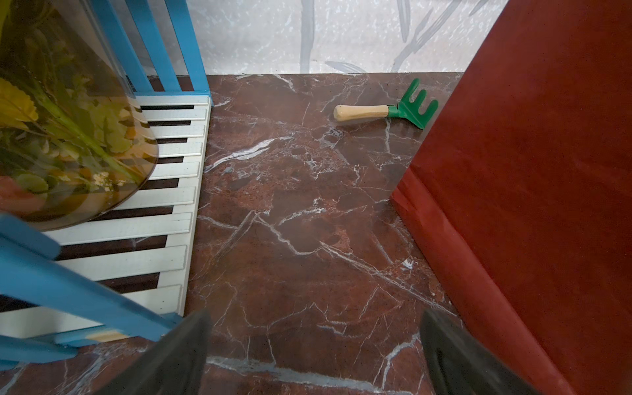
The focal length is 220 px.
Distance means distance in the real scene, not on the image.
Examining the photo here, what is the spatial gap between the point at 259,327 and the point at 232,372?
32 mm

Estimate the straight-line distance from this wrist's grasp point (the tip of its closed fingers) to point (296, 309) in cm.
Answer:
10.7

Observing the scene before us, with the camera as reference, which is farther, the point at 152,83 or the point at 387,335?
the point at 152,83

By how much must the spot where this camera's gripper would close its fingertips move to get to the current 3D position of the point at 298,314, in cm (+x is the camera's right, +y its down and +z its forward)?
(-1.4, 4.5, 9.5)

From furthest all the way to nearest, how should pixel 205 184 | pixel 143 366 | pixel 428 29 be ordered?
pixel 428 29 → pixel 205 184 → pixel 143 366

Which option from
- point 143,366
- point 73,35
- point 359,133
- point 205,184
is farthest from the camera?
point 359,133

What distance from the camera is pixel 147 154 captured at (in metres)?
0.233

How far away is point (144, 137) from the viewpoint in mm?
230

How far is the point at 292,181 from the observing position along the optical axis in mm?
270

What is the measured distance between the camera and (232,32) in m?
0.376

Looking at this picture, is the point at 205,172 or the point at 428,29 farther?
the point at 428,29

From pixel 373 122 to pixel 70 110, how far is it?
0.344 m

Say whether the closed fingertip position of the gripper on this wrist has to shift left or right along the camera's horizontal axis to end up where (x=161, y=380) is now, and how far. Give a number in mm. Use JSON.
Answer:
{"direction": "left", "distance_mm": 47}

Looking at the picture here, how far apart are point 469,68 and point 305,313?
209 mm

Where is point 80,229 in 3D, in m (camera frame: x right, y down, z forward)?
(-0.203, 0.027, 0.192)

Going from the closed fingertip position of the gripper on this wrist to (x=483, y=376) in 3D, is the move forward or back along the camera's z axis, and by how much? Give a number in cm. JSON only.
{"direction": "back", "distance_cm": 3.4}

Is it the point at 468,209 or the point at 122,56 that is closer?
the point at 468,209

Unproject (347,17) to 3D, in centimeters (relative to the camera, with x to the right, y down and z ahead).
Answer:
(6.0, -30.3, 40.0)

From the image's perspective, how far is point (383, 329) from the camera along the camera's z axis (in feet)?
0.624

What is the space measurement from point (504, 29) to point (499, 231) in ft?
0.370

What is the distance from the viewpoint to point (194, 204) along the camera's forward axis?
0.220 m

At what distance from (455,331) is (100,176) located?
0.281m

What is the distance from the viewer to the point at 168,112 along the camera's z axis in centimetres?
28.9

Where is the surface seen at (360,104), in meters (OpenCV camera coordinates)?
(0.078, -0.146, 0.379)

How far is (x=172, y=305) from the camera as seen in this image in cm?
16.7

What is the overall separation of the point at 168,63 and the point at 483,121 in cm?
34.8

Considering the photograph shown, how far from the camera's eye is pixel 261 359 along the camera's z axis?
0.170 metres
